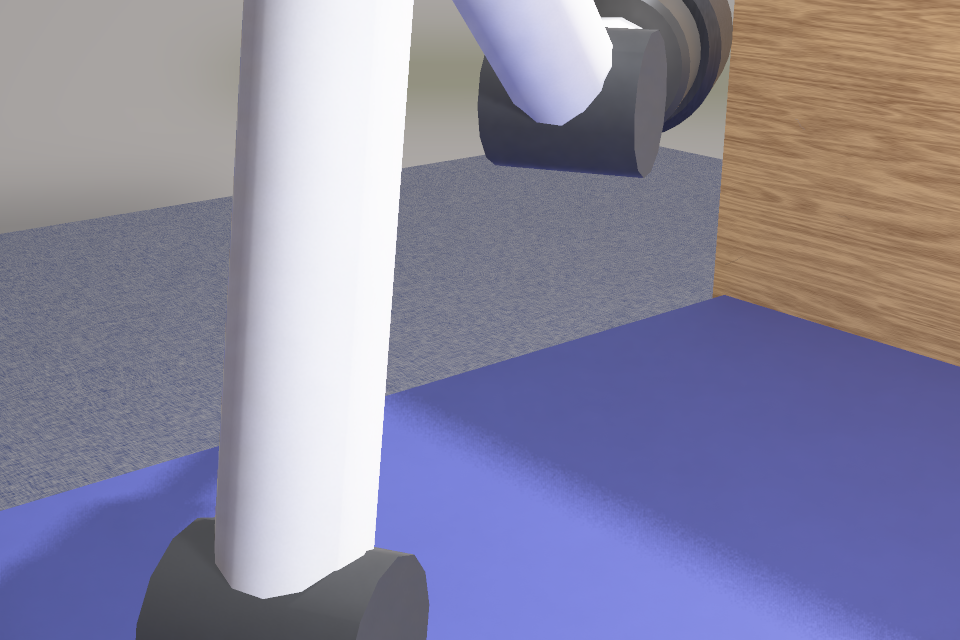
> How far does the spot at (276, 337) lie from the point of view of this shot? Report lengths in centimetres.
30.7
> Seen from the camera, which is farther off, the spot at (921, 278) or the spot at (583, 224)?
spot at (583, 224)
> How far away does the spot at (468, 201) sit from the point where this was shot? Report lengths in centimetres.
519.6
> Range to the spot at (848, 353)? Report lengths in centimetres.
91.1
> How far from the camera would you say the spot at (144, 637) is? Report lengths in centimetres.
32.1
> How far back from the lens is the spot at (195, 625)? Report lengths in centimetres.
31.7
